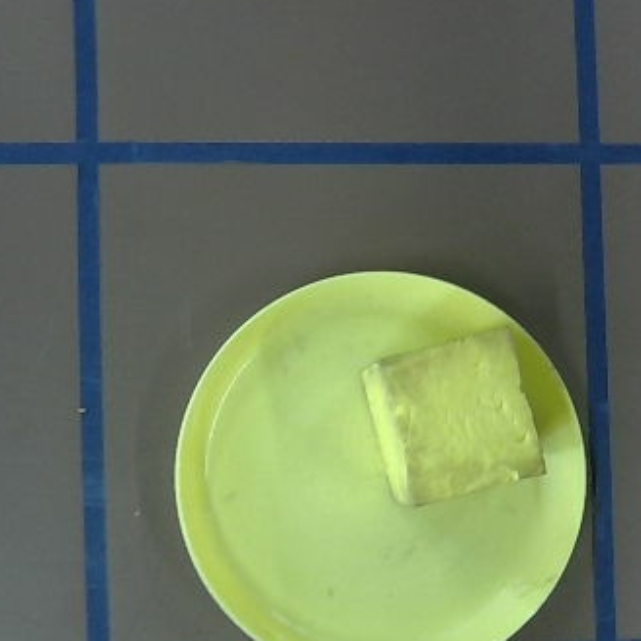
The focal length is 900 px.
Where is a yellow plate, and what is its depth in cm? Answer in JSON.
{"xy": [364, 589], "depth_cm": 42.0}
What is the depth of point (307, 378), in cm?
42.2
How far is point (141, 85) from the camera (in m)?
0.422
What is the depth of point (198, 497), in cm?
40.8
